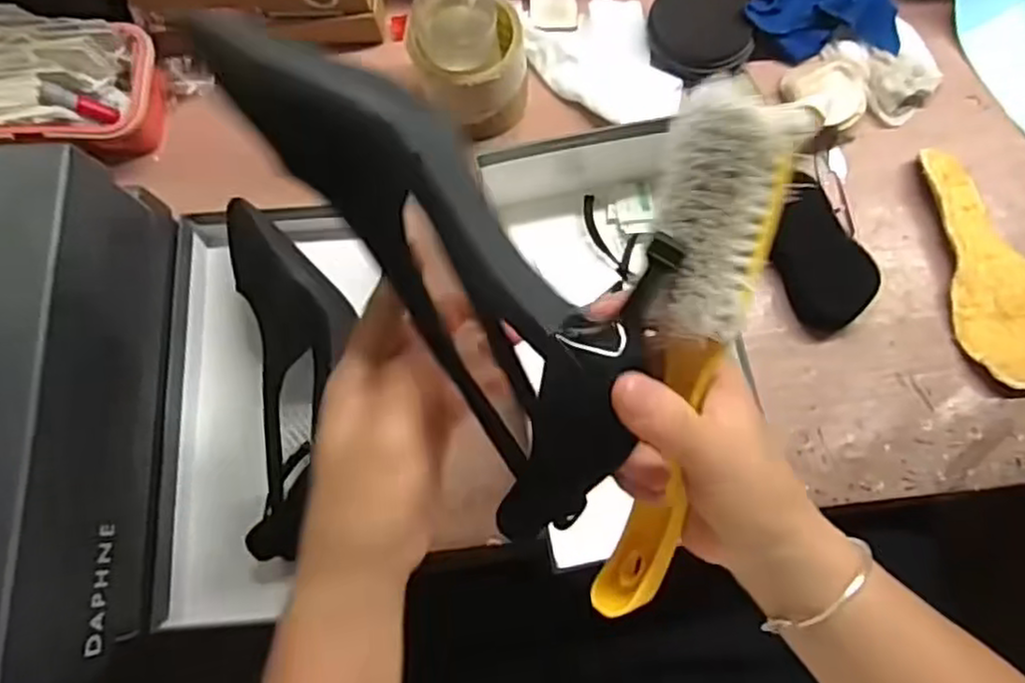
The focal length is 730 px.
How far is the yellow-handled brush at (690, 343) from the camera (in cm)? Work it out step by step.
Edge pixels: (754, 90), (592, 603)
Physical size across the line of sight ~ 23.0 cm
Size in pixels = sqrt((754 - 592)**2 + (603 - 90)**2) = 538 px
Depth = focal length * physical size / size in pixels = 730 * 23.0 / 538 = 31.2 cm
